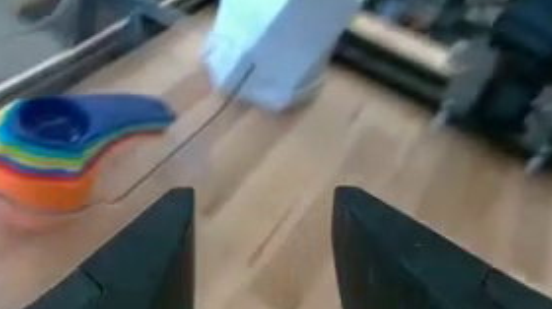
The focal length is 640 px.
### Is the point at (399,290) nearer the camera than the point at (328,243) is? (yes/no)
yes

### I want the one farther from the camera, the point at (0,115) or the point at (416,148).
the point at (416,148)

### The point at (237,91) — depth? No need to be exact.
654 mm

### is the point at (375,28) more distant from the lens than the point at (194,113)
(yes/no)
yes

